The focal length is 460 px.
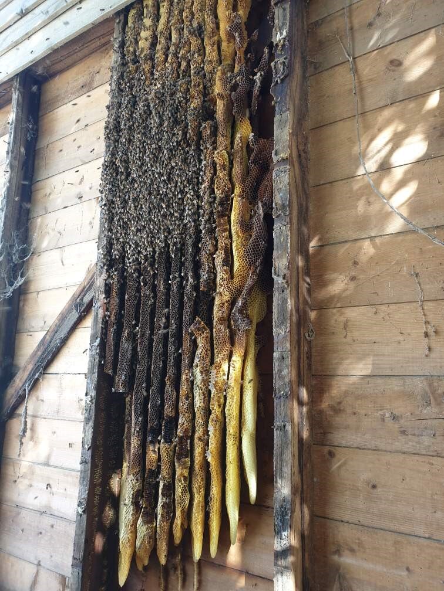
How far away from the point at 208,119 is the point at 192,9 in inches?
18.3

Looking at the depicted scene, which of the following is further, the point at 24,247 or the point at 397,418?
the point at 24,247

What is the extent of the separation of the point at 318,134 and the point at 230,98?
0.29m

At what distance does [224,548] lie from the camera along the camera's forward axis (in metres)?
1.26

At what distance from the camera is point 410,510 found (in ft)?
3.41

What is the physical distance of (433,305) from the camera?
1.10 meters

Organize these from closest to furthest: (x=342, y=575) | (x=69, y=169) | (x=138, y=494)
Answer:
(x=342, y=575) < (x=138, y=494) < (x=69, y=169)

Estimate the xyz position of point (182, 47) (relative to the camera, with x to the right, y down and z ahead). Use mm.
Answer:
(-134, -836, 1561)

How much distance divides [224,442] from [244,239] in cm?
56

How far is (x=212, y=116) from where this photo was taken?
145 centimetres

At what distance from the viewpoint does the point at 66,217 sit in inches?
83.1

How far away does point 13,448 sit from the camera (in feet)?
6.81

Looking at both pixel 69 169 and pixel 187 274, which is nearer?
pixel 187 274

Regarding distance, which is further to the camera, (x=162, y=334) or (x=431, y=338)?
(x=162, y=334)

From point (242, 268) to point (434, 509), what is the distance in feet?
2.40

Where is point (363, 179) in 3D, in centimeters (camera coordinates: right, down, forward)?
(39, -32, 127)

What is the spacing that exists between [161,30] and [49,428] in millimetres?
1618

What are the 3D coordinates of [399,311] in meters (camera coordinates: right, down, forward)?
(0.44, 0.04, 1.14)

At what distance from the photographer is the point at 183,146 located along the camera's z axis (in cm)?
145

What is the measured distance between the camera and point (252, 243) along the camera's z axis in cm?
127

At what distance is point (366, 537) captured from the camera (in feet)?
3.55

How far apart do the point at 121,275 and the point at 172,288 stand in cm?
24

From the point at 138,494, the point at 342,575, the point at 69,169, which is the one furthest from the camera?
the point at 69,169
